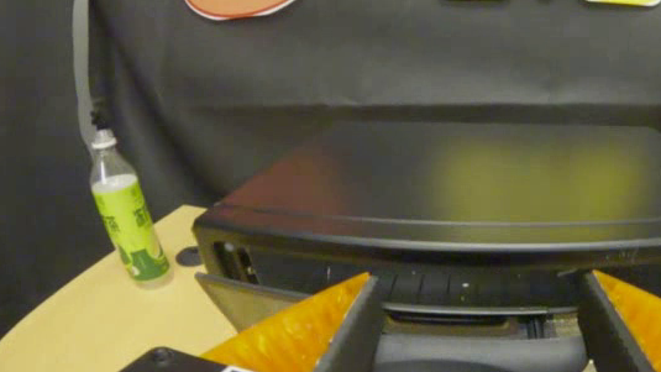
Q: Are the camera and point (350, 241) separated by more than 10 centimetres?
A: Yep
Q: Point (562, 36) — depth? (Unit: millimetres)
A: About 453 millimetres
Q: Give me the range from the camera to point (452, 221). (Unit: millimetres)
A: About 181 millimetres
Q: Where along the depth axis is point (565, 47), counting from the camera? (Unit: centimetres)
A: About 45.6 centimetres
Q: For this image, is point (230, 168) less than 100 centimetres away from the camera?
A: Yep
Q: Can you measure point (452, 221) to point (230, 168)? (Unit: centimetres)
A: About 53.9 centimetres
